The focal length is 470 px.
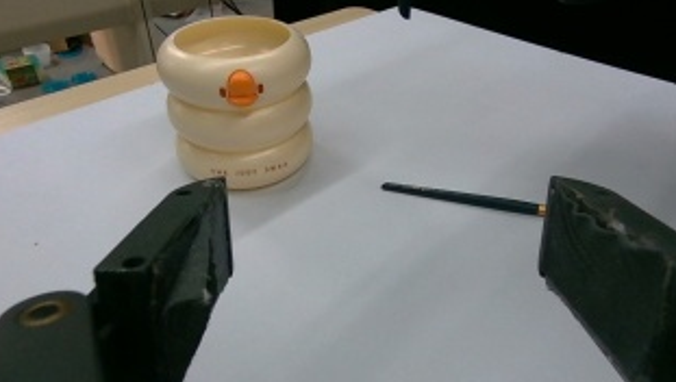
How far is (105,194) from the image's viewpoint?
1.114 feet

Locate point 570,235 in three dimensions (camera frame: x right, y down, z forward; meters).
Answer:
(0.045, 0.009, 0.090)

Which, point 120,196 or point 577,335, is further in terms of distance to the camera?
point 120,196

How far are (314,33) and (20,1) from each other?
125.4cm

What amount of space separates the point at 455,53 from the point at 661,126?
0.233 m

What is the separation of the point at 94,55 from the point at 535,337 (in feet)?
7.791

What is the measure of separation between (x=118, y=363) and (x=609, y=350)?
0.080 metres

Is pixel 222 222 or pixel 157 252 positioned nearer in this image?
pixel 157 252

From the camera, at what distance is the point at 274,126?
314 millimetres

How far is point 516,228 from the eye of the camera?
0.313 meters

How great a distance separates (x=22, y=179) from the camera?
353 millimetres

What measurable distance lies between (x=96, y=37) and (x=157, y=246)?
7.372 ft

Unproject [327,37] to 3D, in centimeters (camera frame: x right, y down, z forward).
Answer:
(-1.3, -19.5, 59.1)

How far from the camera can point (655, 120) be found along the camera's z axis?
0.432 metres

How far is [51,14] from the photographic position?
57.00 inches

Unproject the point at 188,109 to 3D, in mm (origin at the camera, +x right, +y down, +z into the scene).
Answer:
(-97, -53, 307)

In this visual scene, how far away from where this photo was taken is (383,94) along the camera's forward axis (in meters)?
0.469

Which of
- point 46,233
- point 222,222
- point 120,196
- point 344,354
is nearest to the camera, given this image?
point 222,222

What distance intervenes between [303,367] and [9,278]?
0.593 ft

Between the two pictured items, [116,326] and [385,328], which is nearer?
[116,326]

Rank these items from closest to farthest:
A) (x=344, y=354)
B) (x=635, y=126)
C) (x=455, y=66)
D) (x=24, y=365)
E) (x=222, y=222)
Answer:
1. (x=24, y=365)
2. (x=222, y=222)
3. (x=344, y=354)
4. (x=635, y=126)
5. (x=455, y=66)

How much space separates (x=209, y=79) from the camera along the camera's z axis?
283 millimetres

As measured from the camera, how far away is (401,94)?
1.539 feet
